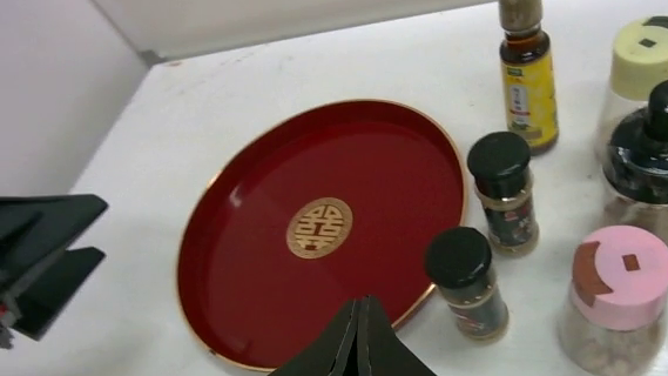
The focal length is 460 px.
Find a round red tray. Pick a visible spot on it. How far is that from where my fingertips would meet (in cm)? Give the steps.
Where the fingertips would meet: pixel (362, 308), depth ≈ 14.9 cm
Round red tray: pixel (324, 214), depth ≈ 46.3 cm
Ahead = object depth − fingertip depth = 46.3 − 14.9 = 31.4 cm
Right of the fingertips ≈ -4.8 cm
Down from the fingertips ≈ -5.3 cm
Distance = √(ahead² + right² + down²) = √(31.4² + (-4.8)² + (-5.3)²) = 32.2 cm
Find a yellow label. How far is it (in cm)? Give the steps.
Location: (528, 82)
Edge pixels: (506, 102), (555, 97)
Span in pixels = √((555 − 506)² + (102 − 97)²) = 49 px
Actual span ≈ 3.9 cm
Distance = focal length × actual span / span in pixels = 460 × 3.9 / 49 = 36.6 cm
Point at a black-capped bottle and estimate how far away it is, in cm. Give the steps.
Location: (499, 156)
Edge pixels: (479, 197), (530, 191)
Span in pixels = √((530 − 479)² + (197 − 191)²) = 51 px
Actual span ≈ 3.4 cm
Distance = focal length × actual span / span in pixels = 460 × 3.4 / 51 = 30.7 cm
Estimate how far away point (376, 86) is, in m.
0.545
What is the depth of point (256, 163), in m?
0.537
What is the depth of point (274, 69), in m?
0.643
